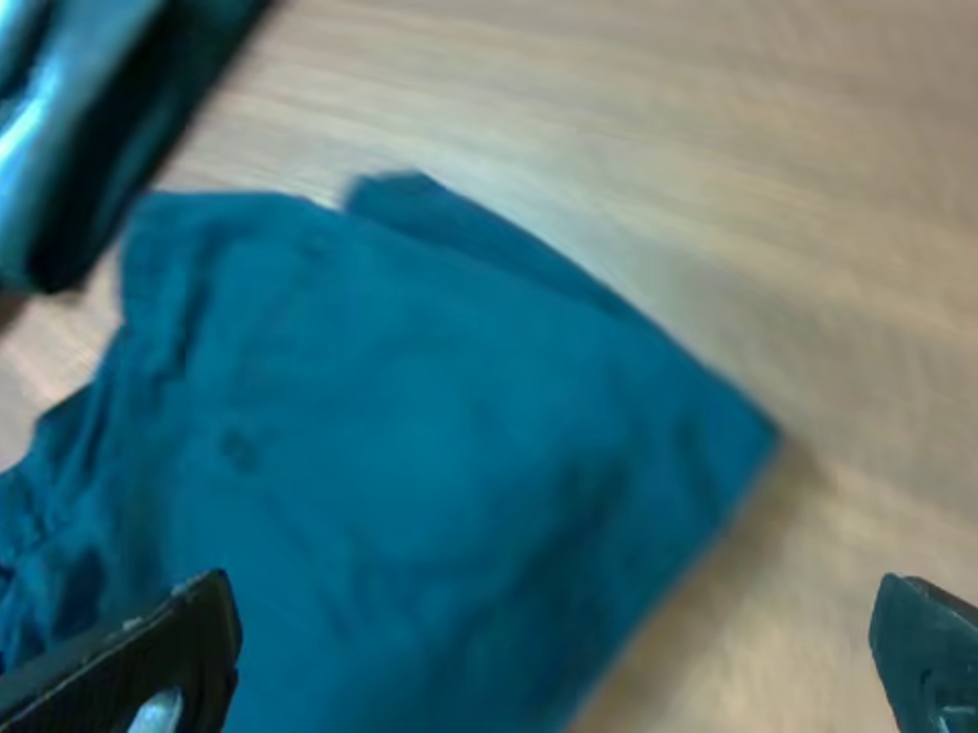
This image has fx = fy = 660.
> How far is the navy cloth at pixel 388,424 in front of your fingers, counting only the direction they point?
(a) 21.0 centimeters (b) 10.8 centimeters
(b)
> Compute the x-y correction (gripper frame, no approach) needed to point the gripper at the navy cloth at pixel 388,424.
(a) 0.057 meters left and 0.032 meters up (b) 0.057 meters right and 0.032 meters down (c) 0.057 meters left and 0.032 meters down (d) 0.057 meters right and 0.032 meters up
(c)
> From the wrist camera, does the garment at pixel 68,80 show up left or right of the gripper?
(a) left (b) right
(a)
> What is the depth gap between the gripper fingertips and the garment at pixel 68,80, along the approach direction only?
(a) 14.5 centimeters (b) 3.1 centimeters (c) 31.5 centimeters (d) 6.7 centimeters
(c)
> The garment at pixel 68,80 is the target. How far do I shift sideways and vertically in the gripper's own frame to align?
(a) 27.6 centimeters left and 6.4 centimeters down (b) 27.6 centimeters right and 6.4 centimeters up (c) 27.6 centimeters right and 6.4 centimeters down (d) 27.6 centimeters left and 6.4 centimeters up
(d)
